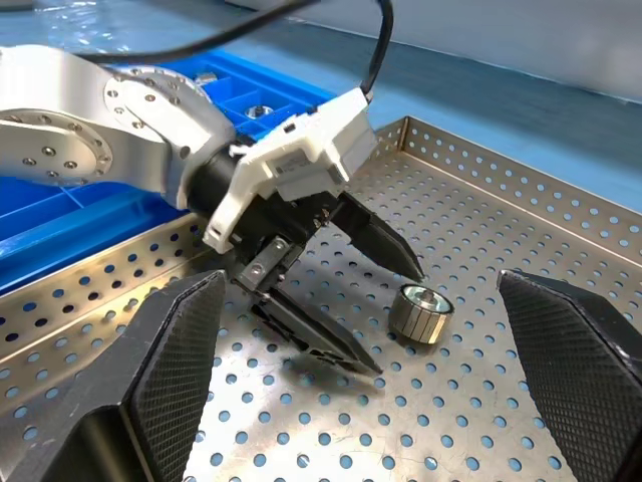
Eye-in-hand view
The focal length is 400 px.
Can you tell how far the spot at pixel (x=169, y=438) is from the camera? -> about 6.6 cm
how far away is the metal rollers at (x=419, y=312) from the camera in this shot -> about 22.6 cm
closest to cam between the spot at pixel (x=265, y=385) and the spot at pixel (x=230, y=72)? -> the spot at pixel (x=265, y=385)
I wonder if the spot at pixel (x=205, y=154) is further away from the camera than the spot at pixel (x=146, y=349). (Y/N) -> Y
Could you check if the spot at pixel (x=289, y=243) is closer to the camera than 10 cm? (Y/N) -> N
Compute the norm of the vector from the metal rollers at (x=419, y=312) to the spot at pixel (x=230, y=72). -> about 35.5 cm
